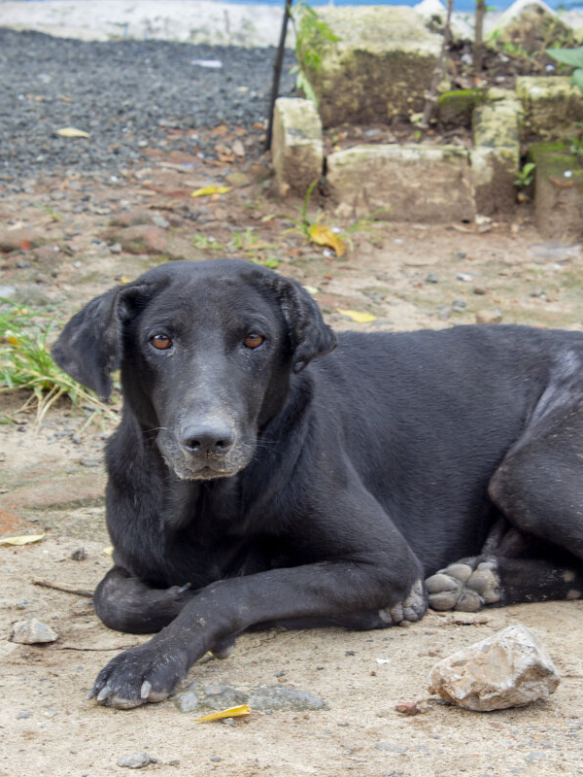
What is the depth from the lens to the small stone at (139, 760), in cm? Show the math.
Edges: (118, 765), (155, 757)
True span parallel to the image plane ≈ 8.2 cm
Span in the image = √((155 - 118)² + (765 - 757)²) = 38 px
Focal length ≈ 1090 px
Depth = focal length × true span / span in the image = 1090 × 8.2 / 38 = 235.2 cm
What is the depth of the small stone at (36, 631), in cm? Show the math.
Edges: (10, 635), (57, 635)
True span parallel to the image plane ≈ 13.6 cm
Span in the image = 57 - 10 = 47 px
Depth = focal length × true span / span in the image = 1090 × 13.6 / 47 = 315.4 cm
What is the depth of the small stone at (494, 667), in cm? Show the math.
Edges: (430, 692), (538, 640)
True span parallel to the image plane ≈ 28.9 cm
Span in the image = √((538 - 430)² + (692 - 640)²) = 120 px
Depth = focal length × true span / span in the image = 1090 × 28.9 / 120 = 262.5 cm
